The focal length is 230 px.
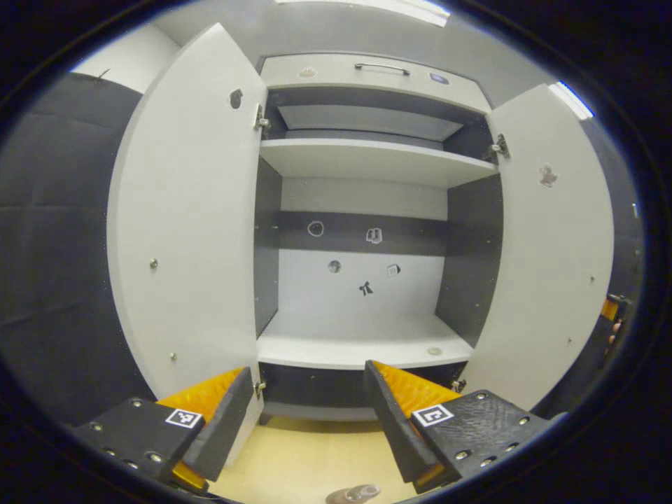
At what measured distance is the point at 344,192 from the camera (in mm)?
611

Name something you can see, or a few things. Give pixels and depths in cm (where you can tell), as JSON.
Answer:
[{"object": "metal handle", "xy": [381, 66]}, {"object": "coaster", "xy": [338, 498]}, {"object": "cabinet", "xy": [367, 209], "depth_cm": 62.0}]

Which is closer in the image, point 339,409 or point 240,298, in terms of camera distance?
point 240,298

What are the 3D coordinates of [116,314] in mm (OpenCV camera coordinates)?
(-154, 52, 95)

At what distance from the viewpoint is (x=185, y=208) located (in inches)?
6.82

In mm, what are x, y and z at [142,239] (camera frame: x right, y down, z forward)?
(-143, -11, 121)

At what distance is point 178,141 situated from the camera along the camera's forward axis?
14.2 centimetres

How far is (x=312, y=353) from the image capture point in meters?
0.425

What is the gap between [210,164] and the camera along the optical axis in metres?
0.205

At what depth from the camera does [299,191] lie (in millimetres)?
608

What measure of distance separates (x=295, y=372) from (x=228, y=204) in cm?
58.1

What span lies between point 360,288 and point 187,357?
1.767 ft

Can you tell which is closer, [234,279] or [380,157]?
[234,279]

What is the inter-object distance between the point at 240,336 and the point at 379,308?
464 mm

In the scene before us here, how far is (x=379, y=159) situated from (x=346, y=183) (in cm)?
19.0

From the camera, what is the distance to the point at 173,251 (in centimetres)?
16.2

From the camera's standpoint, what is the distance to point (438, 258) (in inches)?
25.45

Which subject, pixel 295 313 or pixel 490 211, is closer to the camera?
pixel 490 211
